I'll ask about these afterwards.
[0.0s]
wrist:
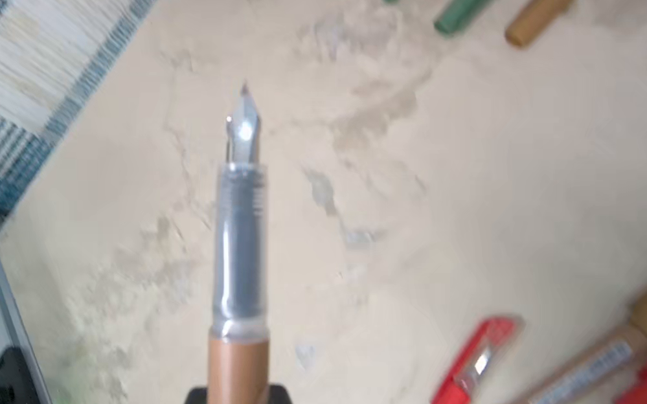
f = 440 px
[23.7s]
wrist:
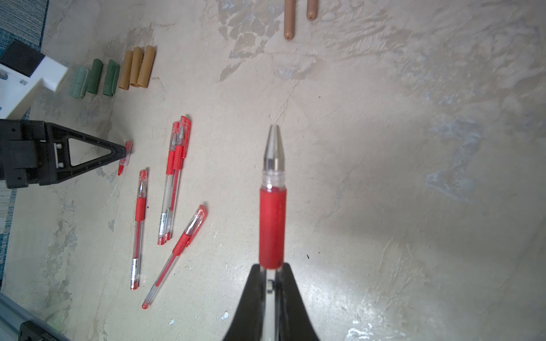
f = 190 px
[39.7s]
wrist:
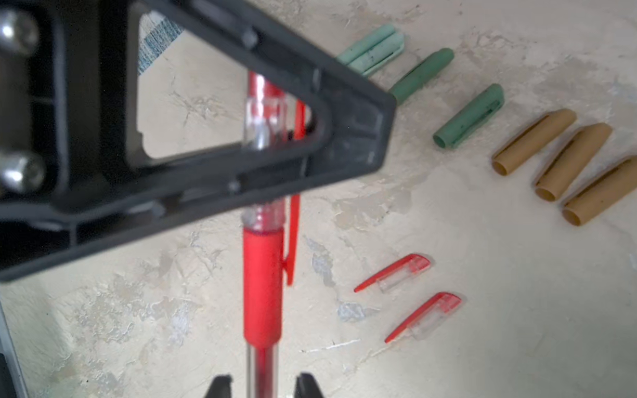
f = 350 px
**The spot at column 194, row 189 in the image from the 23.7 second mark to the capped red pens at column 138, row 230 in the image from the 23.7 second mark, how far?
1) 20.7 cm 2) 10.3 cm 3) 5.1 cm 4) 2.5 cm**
2)

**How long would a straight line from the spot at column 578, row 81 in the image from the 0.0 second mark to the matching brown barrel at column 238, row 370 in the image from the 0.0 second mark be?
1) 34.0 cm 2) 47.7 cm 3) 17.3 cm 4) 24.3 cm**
4)

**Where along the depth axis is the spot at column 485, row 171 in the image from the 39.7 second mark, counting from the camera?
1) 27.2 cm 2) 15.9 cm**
1)

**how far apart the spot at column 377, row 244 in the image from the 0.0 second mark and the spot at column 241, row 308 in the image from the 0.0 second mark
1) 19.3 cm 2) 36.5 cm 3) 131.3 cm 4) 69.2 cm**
1)

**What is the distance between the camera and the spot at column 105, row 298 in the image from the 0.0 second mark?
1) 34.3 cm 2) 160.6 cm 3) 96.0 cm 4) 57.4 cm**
1)

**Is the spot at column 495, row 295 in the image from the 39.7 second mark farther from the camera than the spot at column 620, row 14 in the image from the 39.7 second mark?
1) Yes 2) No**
2)

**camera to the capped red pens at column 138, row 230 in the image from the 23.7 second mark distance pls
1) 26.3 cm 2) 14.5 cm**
1)

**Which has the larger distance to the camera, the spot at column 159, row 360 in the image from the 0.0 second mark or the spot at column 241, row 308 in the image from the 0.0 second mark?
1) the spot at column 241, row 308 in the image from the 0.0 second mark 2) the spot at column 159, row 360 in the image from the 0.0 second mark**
2)

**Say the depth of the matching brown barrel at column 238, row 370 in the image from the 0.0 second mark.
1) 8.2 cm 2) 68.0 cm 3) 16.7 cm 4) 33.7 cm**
1)

